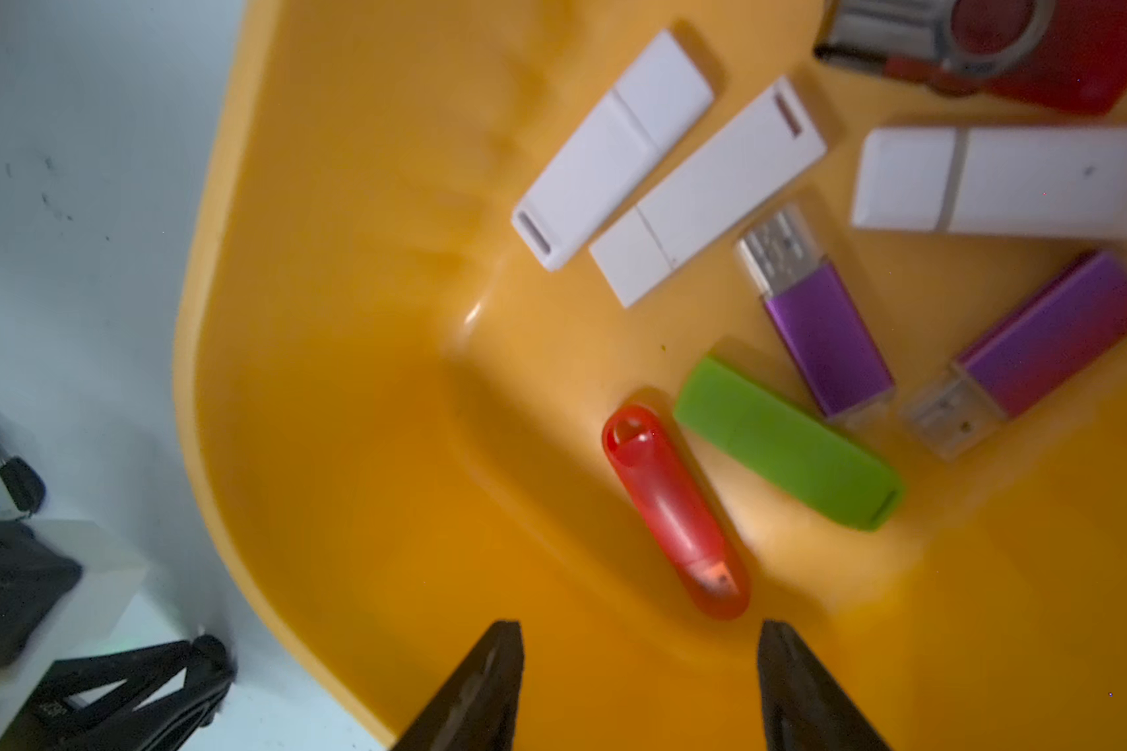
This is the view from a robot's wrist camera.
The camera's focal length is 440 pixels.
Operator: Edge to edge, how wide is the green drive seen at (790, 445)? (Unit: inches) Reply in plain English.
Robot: I'd say 0.8 inches.
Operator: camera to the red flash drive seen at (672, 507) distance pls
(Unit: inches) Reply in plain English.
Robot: That's 4.9 inches.
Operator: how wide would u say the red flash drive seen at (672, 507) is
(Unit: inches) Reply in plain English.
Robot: Just about 0.7 inches.
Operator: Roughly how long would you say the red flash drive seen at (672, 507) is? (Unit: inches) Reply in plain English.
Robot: I make the red flash drive seen at (672, 507) about 2.6 inches.
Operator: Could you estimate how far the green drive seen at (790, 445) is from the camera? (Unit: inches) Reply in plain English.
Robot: Around 4.4 inches.
